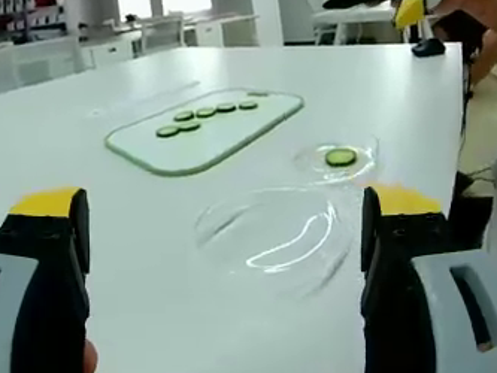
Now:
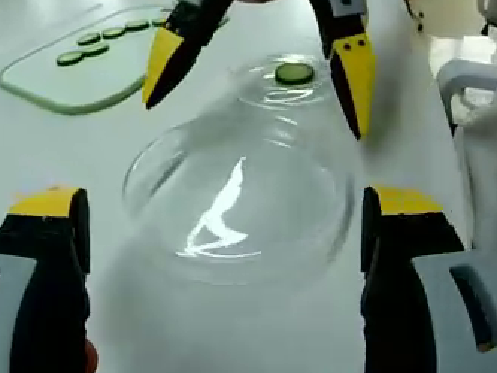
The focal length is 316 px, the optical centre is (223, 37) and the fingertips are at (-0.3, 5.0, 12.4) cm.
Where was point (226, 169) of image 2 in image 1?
[275, 226]
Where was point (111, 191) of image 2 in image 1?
[187, 231]
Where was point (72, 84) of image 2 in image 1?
[168, 152]
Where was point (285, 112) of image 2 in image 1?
[329, 188]
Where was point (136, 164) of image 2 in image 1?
[208, 215]
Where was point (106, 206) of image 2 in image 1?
[182, 249]
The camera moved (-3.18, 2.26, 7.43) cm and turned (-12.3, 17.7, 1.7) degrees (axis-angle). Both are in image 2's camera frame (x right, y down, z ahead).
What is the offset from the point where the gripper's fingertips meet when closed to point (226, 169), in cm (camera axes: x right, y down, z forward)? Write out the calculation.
Same point in image 1: (275, 226)
Lens distortion: too large to triangulate
Depth by eye ≈ 16.9 cm
Right of the camera ≈ 0.2 cm
Down from the camera ≈ 7.5 cm
Offset = (right, down, depth) - fingertips = (0.2, 7.5, 16.9) - (-0.3, 5.0, 12.4) = (0.5, 2.5, 4.5) cm
Would the fingertips close on that exact spot? no
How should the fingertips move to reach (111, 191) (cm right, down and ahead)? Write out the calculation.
Same point in image 1: (187, 231)
Lens distortion: too large to triangulate
Depth by eye ≈ 15.5 cm
Right of the camera ≈ -6.3 cm
Down from the camera ≈ 8.7 cm
Offset = (right, down, depth) - fingertips = (-6.3, 8.7, 15.5) - (-0.3, 5.0, 12.4) = (-6.0, 3.7, 3.1) cm
Would the fingertips close on that exact spot? no
